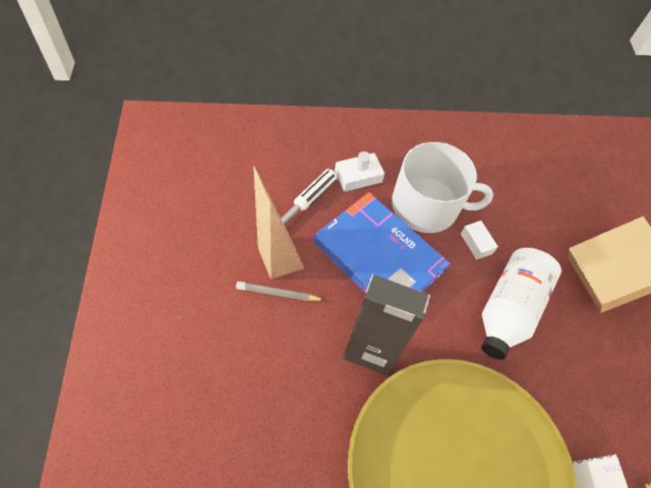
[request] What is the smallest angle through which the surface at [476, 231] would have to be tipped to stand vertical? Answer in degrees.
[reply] 89
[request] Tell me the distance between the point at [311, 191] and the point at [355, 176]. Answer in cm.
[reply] 7.0
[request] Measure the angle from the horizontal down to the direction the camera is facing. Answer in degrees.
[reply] 60
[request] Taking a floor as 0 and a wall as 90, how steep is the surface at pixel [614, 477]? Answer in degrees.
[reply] 53
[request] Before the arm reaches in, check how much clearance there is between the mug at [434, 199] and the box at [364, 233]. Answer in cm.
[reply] 1.1
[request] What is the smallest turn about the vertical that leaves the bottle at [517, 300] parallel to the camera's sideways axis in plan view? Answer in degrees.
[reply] 58
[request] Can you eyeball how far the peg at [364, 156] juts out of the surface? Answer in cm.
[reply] 2.4
